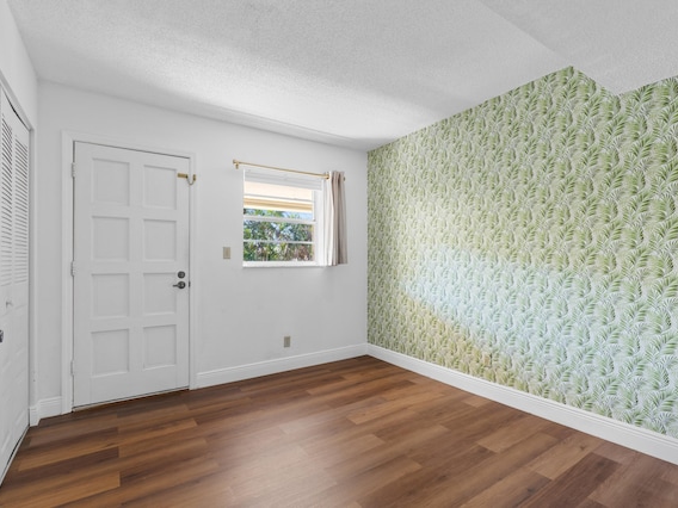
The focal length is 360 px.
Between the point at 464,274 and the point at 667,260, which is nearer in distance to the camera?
the point at 667,260

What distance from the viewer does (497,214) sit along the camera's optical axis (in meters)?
3.08

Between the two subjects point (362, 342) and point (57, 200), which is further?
point (362, 342)

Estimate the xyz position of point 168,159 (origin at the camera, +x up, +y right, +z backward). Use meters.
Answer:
(0.85, -1.53, -3.20)

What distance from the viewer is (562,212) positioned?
2647mm

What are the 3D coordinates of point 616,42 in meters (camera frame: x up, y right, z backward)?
(1.07, 1.40, -1.82)

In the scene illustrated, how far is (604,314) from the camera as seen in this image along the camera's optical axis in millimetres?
2437

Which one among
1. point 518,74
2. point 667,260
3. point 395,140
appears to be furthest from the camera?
point 395,140

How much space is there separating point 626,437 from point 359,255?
2.91 m

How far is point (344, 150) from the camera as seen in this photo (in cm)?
432

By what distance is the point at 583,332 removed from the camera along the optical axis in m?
2.54

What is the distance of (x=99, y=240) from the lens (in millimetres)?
2910

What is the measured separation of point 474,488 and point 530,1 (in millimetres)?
2376

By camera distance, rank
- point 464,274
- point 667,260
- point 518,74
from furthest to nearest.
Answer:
point 464,274 → point 518,74 → point 667,260

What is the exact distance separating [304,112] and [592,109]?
225cm

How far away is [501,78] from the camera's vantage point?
2730 mm

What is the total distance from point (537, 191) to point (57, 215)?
12.2 ft

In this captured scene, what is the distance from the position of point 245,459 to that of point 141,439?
0.79 metres

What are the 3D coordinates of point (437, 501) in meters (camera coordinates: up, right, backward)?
(-1.26, 0.50, -1.82)

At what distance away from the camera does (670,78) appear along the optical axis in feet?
7.15

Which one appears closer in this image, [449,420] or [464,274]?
[449,420]

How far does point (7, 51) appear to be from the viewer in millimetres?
1891

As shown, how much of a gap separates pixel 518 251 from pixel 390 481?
198cm
